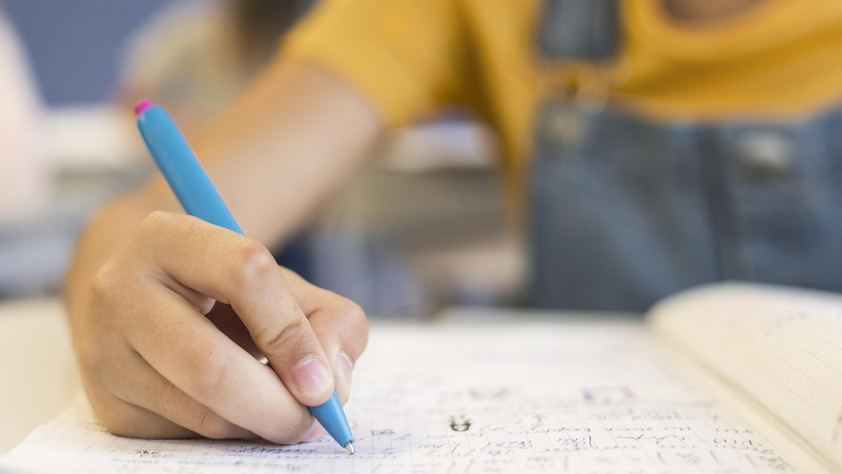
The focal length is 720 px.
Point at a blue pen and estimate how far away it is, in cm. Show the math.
Location: (213, 213)
Edges: (142, 102), (352, 454)
Size in the image = sqrt((352 - 142)**2 + (454 - 102)**2) = 410 px
Physical size ~ 12.8 cm
Distance = focal length * physical size / size in the image = 720 * 12.8 / 410 = 22.5 cm
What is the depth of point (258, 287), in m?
0.194
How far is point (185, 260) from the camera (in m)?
0.197
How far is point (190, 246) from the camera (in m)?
0.197
